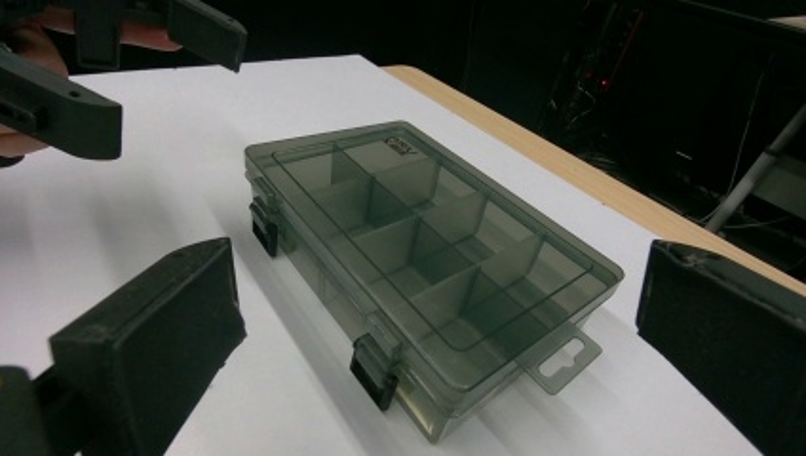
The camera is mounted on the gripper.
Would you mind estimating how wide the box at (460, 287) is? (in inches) 8.2 inches
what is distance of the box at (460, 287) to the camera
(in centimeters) 21.7 centimeters
